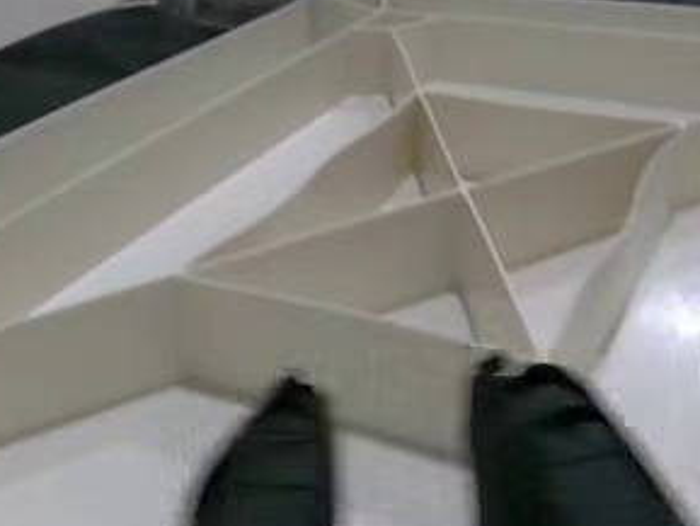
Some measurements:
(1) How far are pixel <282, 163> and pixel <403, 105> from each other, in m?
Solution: 0.058m.
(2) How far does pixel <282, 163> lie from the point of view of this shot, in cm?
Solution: 37.1cm.
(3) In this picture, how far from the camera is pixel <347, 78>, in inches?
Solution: 17.1in.
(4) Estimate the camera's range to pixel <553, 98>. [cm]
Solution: 42.9cm.
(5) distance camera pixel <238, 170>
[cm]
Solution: 36.4cm.
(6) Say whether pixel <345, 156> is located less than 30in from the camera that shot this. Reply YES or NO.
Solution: YES.
